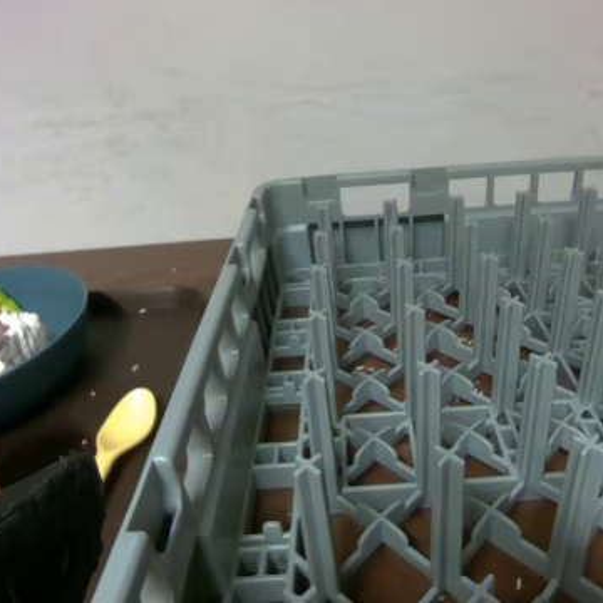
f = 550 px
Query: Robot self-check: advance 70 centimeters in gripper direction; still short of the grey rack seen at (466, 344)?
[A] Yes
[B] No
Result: [B] No
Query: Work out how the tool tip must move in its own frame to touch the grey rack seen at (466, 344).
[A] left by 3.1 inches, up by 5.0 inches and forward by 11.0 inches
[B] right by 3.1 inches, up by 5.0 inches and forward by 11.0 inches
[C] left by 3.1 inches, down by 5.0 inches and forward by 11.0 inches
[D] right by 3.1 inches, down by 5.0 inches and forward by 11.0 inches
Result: [D] right by 3.1 inches, down by 5.0 inches and forward by 11.0 inches
